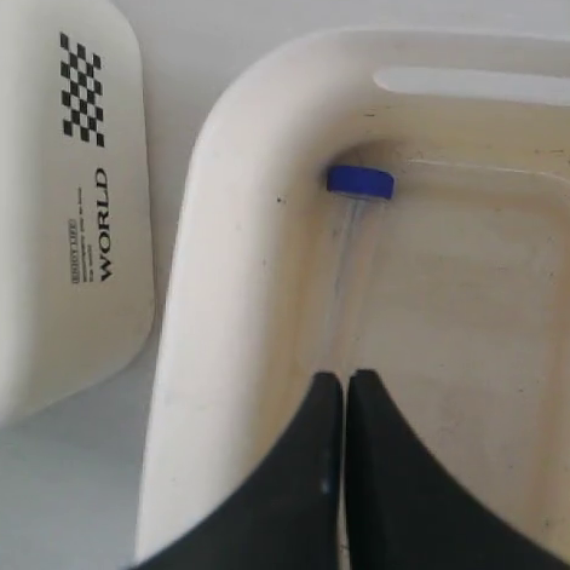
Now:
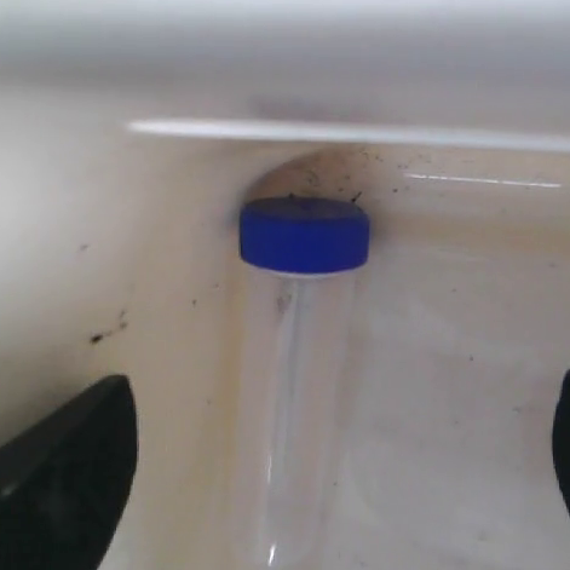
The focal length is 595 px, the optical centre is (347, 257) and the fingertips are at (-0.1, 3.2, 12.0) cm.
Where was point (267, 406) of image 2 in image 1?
[330, 275]
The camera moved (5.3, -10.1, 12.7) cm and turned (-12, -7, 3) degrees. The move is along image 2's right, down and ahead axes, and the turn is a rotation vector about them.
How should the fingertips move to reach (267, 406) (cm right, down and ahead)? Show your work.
Match in image 1: (330, 275)
Lens distortion: small
With the camera's turn undone = (330, 275) rotated by (12, 7, -3) degrees = (401, 148)
Parallax in y = 148 − 406 = -258 px
Pixels from centre = 148 − 257 = -109 px
Depth = (focal length × move down − pixels from centre × move ahead) / parallax = (595 × (-10.1) − (-109) × 12.7) / (-258) = (-6009.5 − (-1384.3)) / (-258) = -4625.2 / (-258) = 17.9 cm
Right of the camera = (x − centre x) × depth / focal length = (267 − 347) × 17.9 / 595 = -2.4 cm
Down from the camera = (y − centre y) × depth / focal length = (406 − 257) × 17.9 / 595 = 4.5 cm
Offset = (right, down, depth) − fingertips = (-2.4, 4.5, 17.9) − (-0.1, 3.2, 12.0) = (-2.3, 1.3, 5.9) cm
If I closed now, would that point be between the fingertips? no
